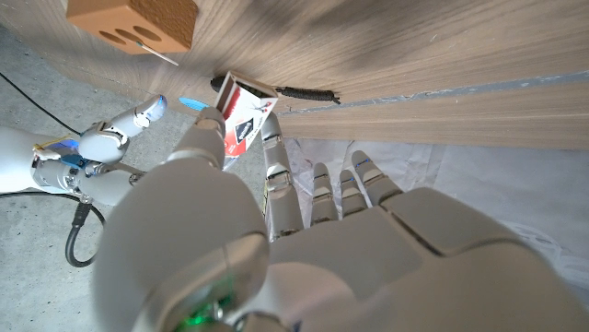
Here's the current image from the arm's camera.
Q1. What is the distance between the camera and the point at (x=85, y=108) (mm)? A rough figure will do. Say it as you would aloud.
A1. Seven hundred six millimetres.

Q2. distance from camera to the point at (x=234, y=116) (mm)? A rough figure will do. Say it as you would aloud.
A2. One hundred thirty-one millimetres.

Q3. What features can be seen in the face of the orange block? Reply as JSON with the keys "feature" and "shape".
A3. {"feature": "holes", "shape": "rounded"}

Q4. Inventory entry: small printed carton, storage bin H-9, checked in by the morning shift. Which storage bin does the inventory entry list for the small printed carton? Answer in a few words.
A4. Bin H-9.

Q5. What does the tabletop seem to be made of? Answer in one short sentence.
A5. It seems to be made of wood or a wood-look laminate.

Q6. I want to know how far the box at (x=247, y=121) is from the camera. Answer in mm. A rough figure will do. Say it as you would aloud.
A6. One hundred thirty-eight millimetres.

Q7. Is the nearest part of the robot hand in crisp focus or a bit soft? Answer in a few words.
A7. A bit soft.

